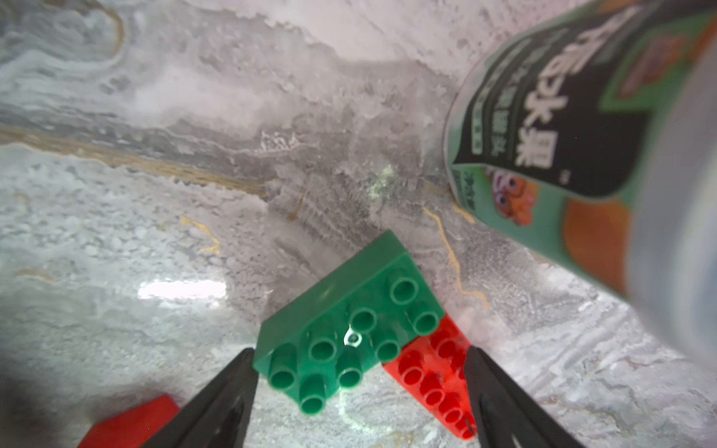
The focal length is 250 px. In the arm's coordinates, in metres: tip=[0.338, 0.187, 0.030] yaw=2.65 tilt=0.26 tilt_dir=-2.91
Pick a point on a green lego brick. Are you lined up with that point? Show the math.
Green lego brick: pixel (349, 329)
Where the gripper would land: (360, 363)
Gap right in the picture ≈ -0.004 m
Gap up in the picture ≈ 0.017 m
Picture right, in the arm's axes = (cos(yaw), sin(yaw)) = (cos(2.65), sin(2.65)) = (-0.882, 0.472)
Picture up, in the arm's axes = (-sin(yaw), cos(yaw)) = (-0.472, -0.882)
Move = gap right * picture right + gap up * picture up = -0.004 * (-0.882, 0.472) + 0.017 * (-0.472, -0.882) = (-0.004, -0.017) m
Target = tip + move = (0.338, 0.187) + (-0.004, -0.017) = (0.334, 0.170) m
Length of the move = sqrt((-0.004)^2 + (-0.017)^2) = 0.017 m
Lined up (within 0.02 m)? 0.017 < 0.02, so yes
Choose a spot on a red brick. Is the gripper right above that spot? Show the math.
Red brick: pixel (431, 373)
Where the gripper would land: (360, 363)
Gap right in the picture ≈ 0.034 m
Gap up in the picture ≈ -0.018 m
Picture right, in the arm's axes = (cos(yaw), sin(yaw)) = (cos(2.65), sin(2.65)) = (-0.882, 0.472)
Picture up, in the arm's axes = (-sin(yaw), cos(yaw)) = (-0.472, -0.882)
Move = gap right * picture right + gap up * picture up = 0.034 * (-0.882, 0.472) + (-0.018) * (-0.472, -0.882) = (-0.021, 0.032) m
Target = tip + move = (0.338, 0.187) + (-0.021, 0.032) = (0.317, 0.219) m
Length of the move = sqrt((-0.021)^2 + 0.032^2) = 0.038 m
Lined up (within 0.02 m)? 0.038 >= 0.02, so no
